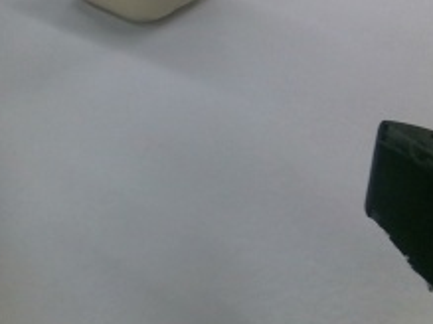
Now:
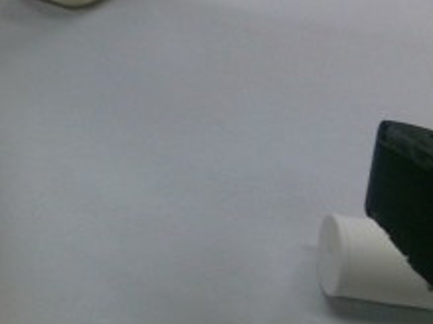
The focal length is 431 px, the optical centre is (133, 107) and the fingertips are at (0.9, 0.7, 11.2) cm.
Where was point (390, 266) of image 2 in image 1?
out of view
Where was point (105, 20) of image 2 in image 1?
[173, 37]
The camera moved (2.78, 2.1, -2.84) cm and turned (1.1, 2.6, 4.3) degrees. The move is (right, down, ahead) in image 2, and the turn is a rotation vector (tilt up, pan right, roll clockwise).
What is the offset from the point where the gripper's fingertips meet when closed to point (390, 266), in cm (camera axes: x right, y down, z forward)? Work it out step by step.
Match in image 1: out of view, so can't triangulate
Depth by eye: about 12.3 cm
Right of the camera = (x - centre x) * depth / focal length = (390 - 133) * 12.3 / 431 = 7.3 cm
Down from the camera = (y - centre y) * depth / focal length = (266 - 107) * 12.3 / 431 = 4.5 cm
From the fingertips = (right, down, depth) - fingertips = (7.3, 4.5, 12.3) - (0.9, 0.7, 11.2) = (6.4, 3.8, 1.1) cm
If I closed now, would that point be between the fingertips? no
